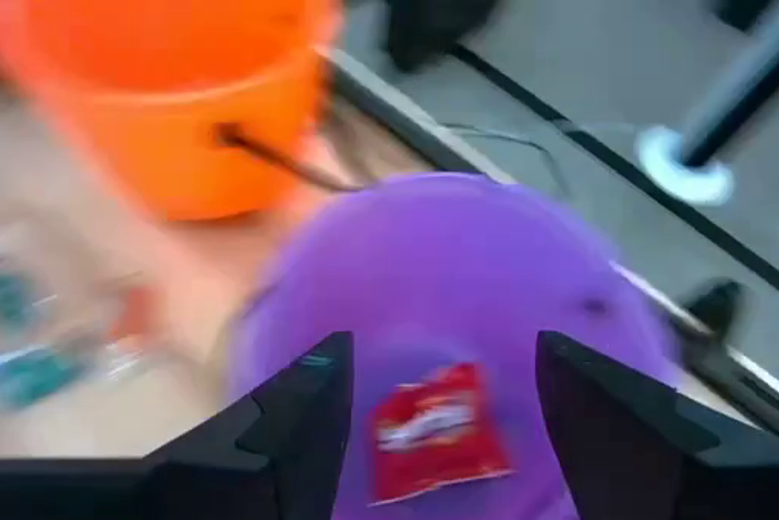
Q1. Could you work out the distance between the red packet located at 434,437 and the purple bucket located at 445,266?
A1. About 9.8 cm.

Q2. Can you tell how far the red packet is from the camera?
A2. About 28.5 cm.

Q3. What's the minimum gripper opening that fits around the red packet?
A3. About 7.0 cm.

Q4. From this vantage point, how far off is the purple bucket?
A4. About 28.2 cm.

